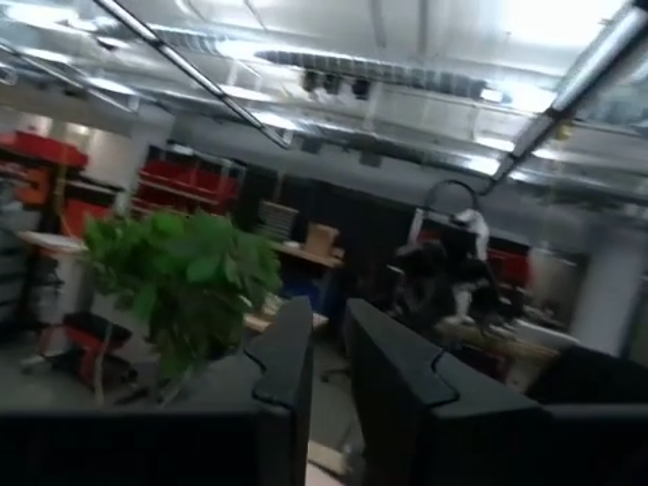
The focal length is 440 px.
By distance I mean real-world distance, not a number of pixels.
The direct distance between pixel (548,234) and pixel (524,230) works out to 0.8 ft.
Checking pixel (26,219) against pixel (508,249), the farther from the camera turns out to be pixel (508,249).
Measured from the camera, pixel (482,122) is 15.2 ft away.
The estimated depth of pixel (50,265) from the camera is 9.3 ft.
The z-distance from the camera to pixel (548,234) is 15.7 ft.
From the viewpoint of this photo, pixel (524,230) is 15.9 ft away.
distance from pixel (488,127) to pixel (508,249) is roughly 4.2 ft
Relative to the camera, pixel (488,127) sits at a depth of 15.2 ft.
